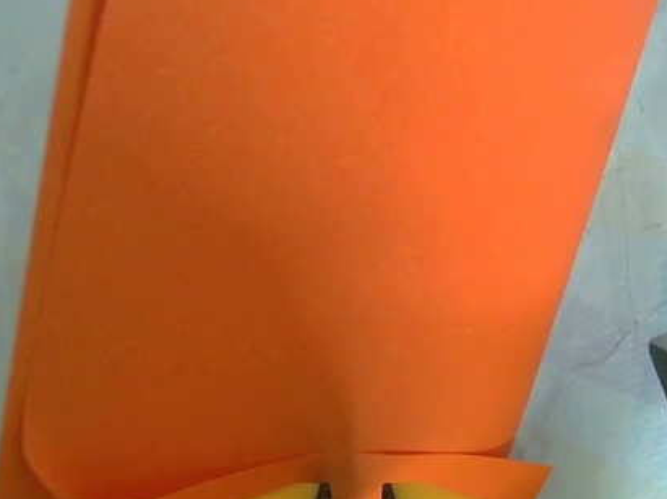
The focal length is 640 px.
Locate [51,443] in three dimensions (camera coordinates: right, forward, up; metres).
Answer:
(-0.028, 0.063, -0.019)

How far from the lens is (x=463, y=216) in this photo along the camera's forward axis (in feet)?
0.33

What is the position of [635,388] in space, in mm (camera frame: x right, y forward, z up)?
(86, 178, -40)

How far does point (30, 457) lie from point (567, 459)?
0.13m

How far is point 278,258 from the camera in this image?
0.254ft

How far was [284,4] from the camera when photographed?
70 millimetres

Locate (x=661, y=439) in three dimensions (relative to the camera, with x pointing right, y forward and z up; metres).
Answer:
(0.111, 0.209, -0.065)

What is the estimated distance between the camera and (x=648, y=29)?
128mm

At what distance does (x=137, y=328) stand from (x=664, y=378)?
0.11 metres

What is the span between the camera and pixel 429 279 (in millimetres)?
98

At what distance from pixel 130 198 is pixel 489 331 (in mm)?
71

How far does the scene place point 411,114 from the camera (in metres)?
0.09

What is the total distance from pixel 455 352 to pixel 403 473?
22 millimetres

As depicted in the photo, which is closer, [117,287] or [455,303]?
[117,287]

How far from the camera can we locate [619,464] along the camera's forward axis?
0.19 meters

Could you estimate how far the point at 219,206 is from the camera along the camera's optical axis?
0.231 ft

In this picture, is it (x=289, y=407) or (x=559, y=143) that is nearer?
(x=289, y=407)

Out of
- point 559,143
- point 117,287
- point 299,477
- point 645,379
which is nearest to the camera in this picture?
point 117,287

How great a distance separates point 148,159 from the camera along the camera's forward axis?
0.06 metres

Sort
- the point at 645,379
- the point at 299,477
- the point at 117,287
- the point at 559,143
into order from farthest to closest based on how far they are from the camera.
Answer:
the point at 645,379 > the point at 559,143 > the point at 299,477 > the point at 117,287

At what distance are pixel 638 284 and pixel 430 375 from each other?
0.09m

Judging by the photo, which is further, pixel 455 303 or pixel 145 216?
pixel 455 303

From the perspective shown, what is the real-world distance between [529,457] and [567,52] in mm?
87
